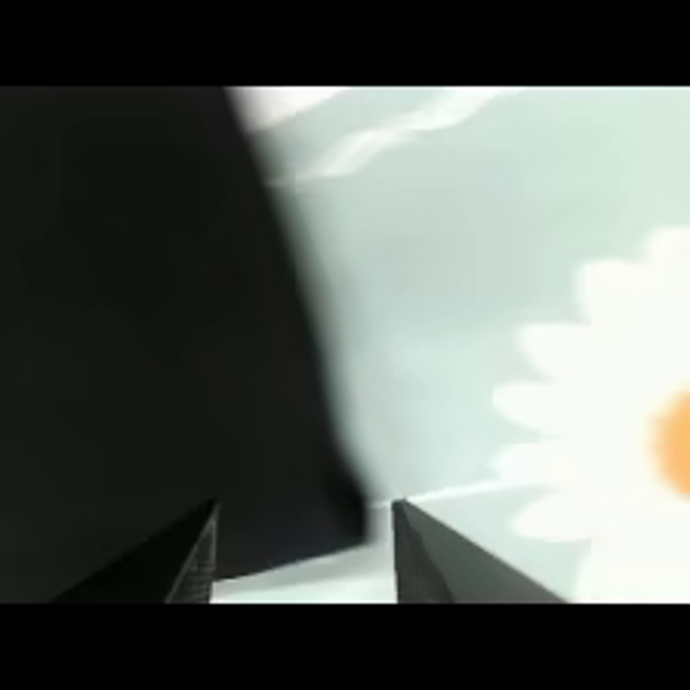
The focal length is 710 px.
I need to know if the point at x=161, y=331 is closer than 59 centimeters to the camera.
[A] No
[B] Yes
B
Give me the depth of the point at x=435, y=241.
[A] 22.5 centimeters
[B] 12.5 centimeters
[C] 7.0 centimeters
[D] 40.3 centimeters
A
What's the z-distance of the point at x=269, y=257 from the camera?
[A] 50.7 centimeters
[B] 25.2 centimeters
B
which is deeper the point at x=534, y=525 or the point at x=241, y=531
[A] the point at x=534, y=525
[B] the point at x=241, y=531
B
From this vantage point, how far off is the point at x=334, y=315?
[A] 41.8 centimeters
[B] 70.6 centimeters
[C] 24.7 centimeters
C
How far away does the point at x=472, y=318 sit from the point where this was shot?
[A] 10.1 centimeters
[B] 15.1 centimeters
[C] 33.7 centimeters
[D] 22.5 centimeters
D
